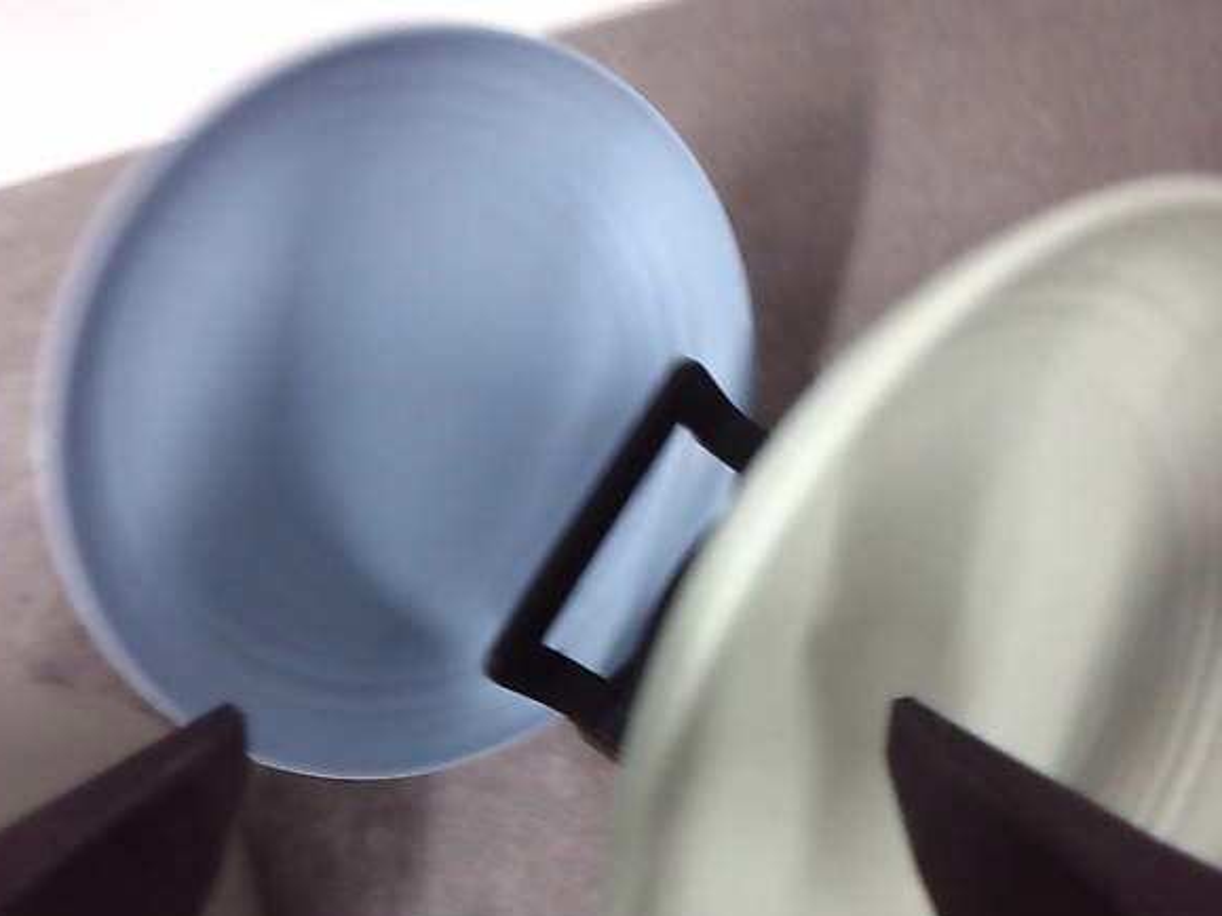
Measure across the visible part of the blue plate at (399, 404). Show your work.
Real size ≈ 19.3 cm
Opposite edges: (171, 716), (580, 55)
Size in the image = √((580 - 171)² + (716 - 55)²) = 777 px
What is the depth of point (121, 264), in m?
0.208
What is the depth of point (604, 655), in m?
0.300
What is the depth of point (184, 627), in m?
0.237
